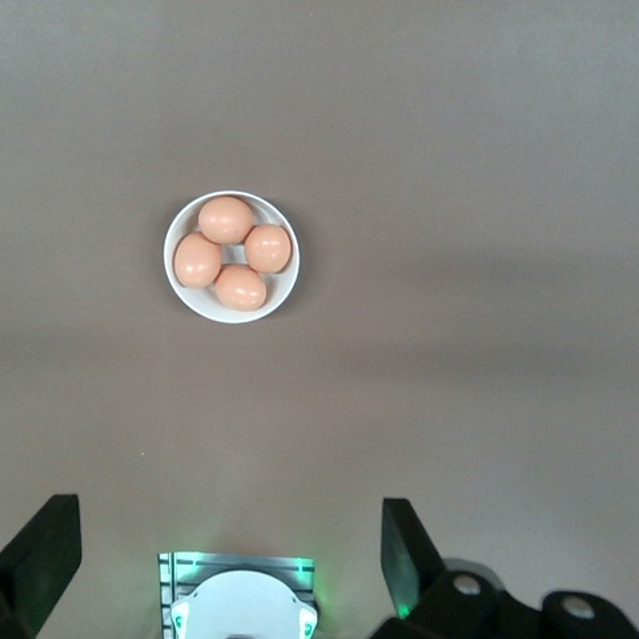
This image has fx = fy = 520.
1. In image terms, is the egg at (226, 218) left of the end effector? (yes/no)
yes
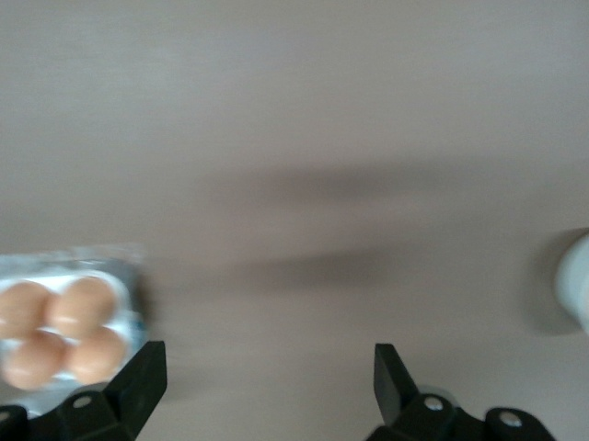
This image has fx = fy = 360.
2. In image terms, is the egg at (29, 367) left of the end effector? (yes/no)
yes
